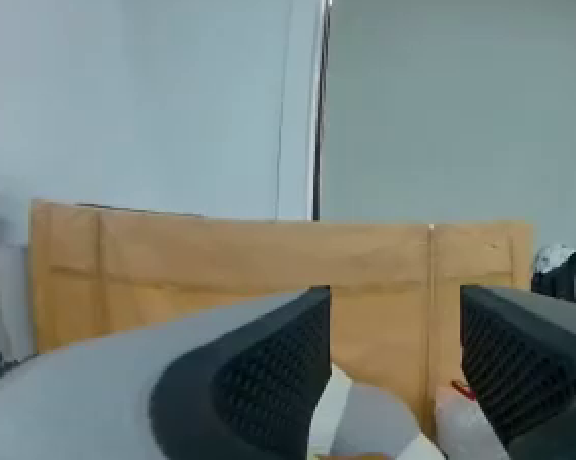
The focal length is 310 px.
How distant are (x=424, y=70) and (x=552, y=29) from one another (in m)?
0.754

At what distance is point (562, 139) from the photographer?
0.975m

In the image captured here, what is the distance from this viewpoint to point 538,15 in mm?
868

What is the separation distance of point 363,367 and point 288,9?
1.324 meters

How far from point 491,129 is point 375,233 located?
690mm

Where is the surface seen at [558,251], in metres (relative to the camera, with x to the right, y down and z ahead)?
(1.142, 0.174, 1.030)

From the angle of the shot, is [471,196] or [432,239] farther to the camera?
[471,196]

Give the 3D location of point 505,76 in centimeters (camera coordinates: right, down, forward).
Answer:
(91.7, -63.7, 97.3)

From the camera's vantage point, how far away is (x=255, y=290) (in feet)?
3.591

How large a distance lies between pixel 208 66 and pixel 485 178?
1.195m

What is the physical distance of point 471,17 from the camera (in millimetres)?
948

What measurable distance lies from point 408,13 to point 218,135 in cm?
92.9

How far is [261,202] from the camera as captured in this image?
3.657 feet

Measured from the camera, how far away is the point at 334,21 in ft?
3.520

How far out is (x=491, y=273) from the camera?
95.2 cm

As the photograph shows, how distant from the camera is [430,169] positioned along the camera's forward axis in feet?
3.664

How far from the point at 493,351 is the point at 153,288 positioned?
4.010 ft

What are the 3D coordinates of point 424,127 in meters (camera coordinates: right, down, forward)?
(0.531, -0.398, 1.088)

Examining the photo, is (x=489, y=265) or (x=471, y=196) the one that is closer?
(x=489, y=265)

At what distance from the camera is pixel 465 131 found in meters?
1.059

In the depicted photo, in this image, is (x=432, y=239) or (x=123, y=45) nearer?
(x=432, y=239)
